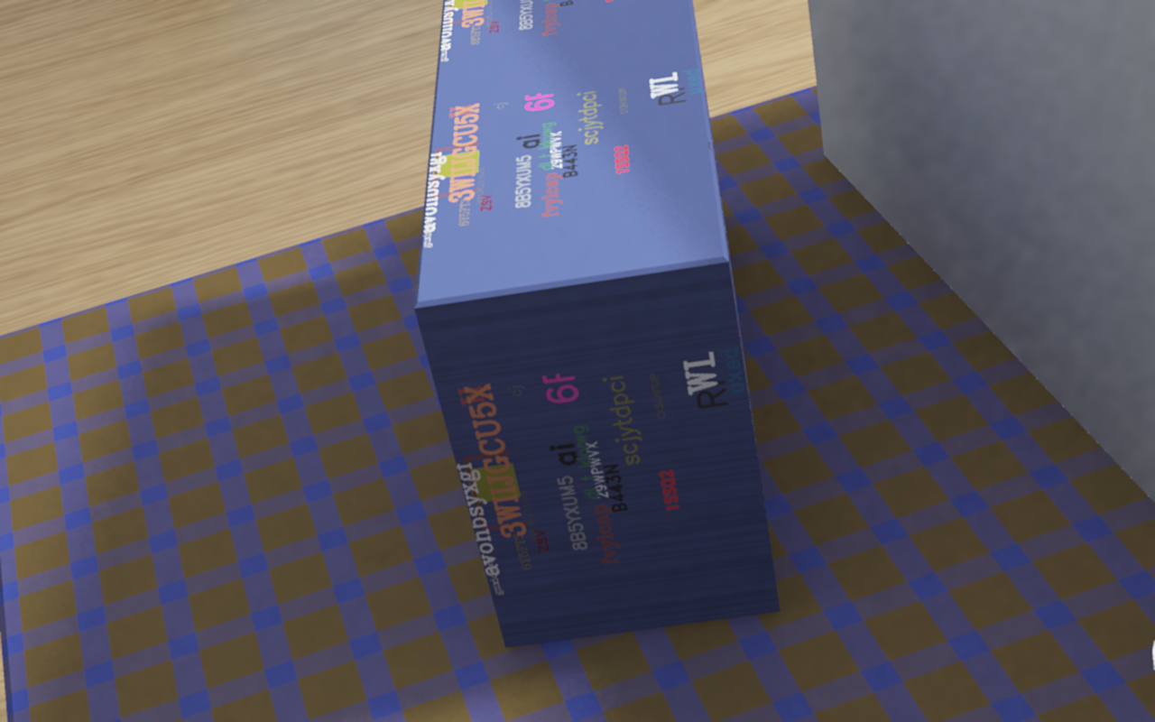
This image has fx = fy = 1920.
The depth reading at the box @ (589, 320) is 355 millimetres.
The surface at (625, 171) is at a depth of 377 millimetres.
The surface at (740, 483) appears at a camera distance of 379 millimetres.
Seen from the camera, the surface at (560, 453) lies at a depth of 374 millimetres.
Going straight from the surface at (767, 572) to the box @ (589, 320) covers 73 millimetres.
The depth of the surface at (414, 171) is 1844 millimetres.
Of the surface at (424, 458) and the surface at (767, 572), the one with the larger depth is the surface at (424, 458).
